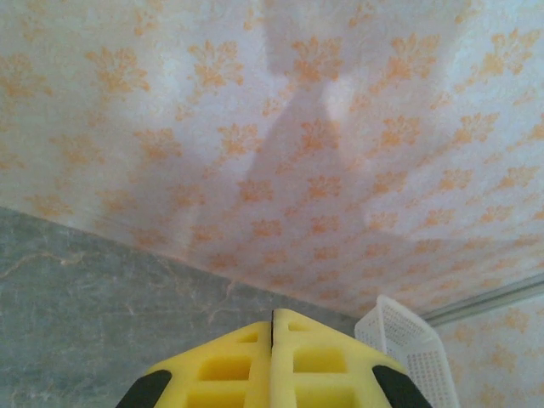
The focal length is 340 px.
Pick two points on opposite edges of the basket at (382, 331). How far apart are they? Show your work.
Actual span ≈ 27.0 cm
Edges: (370, 311), (454, 386)
Span in the image = √((454 − 370)² + (386 − 311)²) = 113 px
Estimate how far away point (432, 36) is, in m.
0.305
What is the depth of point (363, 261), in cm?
64.4
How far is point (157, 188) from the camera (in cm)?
44.3
